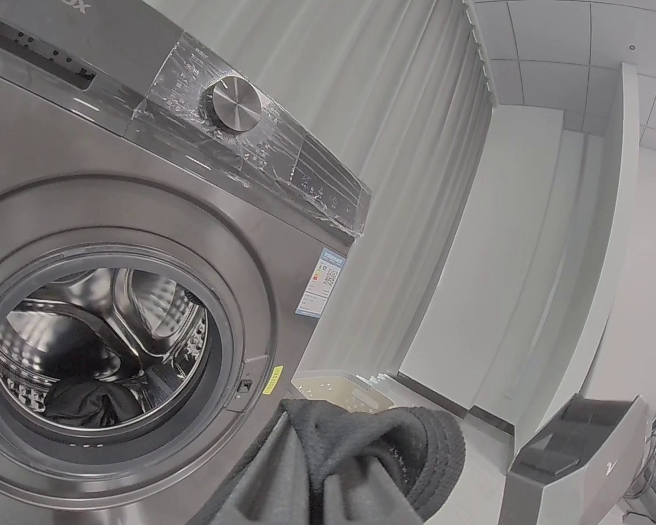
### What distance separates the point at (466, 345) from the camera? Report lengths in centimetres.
The camera is 229.0 centimetres from the point at (466, 345).

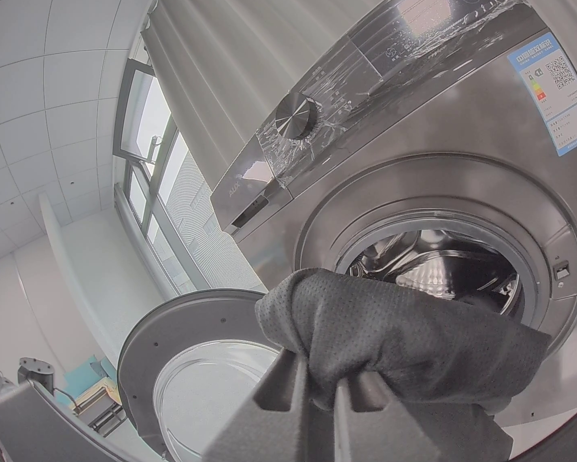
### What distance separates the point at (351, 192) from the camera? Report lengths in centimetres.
The camera is 25.4 centimetres from the point at (351, 192).

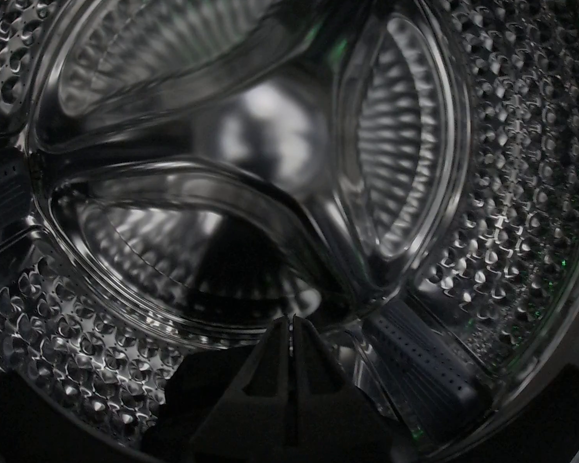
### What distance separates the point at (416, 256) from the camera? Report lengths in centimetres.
The camera is 25.3 centimetres from the point at (416, 256).

